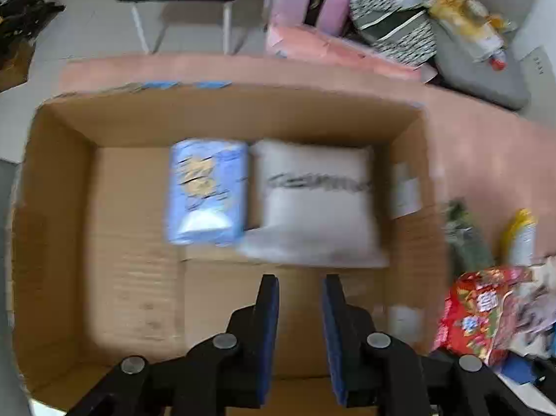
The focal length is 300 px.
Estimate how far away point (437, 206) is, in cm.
21.5
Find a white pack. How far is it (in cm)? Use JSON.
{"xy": [313, 204], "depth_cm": 24.6}
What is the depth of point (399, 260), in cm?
26.4
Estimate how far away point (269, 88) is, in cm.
21.0
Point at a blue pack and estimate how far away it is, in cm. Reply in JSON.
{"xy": [205, 192], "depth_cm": 26.4}
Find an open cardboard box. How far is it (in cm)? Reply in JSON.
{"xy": [48, 224], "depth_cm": 20.8}
